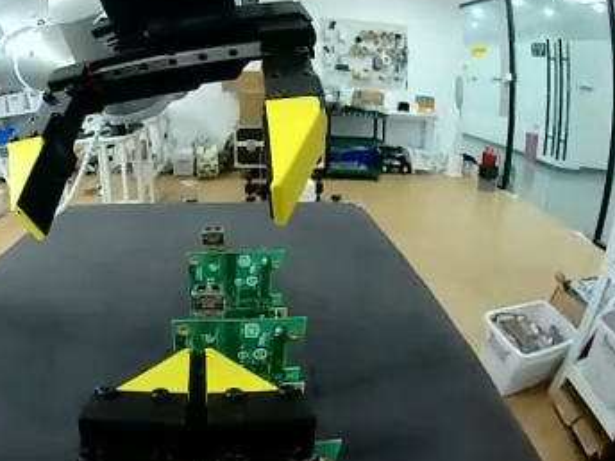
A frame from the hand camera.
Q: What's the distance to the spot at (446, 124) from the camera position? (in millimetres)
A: I'd say 4470 millimetres.
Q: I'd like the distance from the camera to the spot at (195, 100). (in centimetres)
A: Depth: 394.5 centimetres.
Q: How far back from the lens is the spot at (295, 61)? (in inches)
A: Looks like 5.5 inches.
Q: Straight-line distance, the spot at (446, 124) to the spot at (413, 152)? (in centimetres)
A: That's roughly 65.2 centimetres.
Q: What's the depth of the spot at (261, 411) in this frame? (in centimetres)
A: Somewhere near 7.4 centimetres.
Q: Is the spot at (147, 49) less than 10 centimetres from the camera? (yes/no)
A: No.
